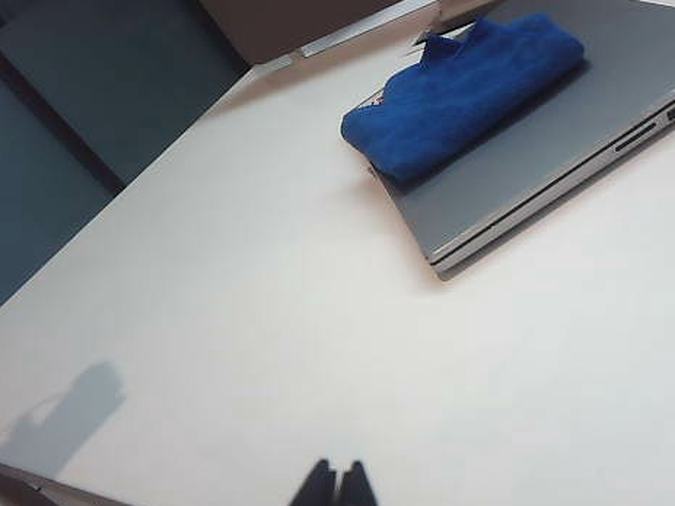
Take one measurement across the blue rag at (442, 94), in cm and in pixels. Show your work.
Actual size ≈ 16.6 cm
Edge pixels: (363, 154), (547, 17)
Apparent size = √((547 − 363)² + (154 − 17)²) = 229 px
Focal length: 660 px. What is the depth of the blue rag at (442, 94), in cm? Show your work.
Depth = focal length × actual size ÷ apparent size = 660 × 16.6 ÷ 229 = 47.8 cm
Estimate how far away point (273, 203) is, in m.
0.63
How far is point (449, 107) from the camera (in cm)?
45.8
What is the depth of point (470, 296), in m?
0.36
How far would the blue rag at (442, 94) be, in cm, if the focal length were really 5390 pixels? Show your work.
Depth = focal length × actual size ÷ apparent size = 5390 × 16.6 ÷ 229 = 390.7 cm
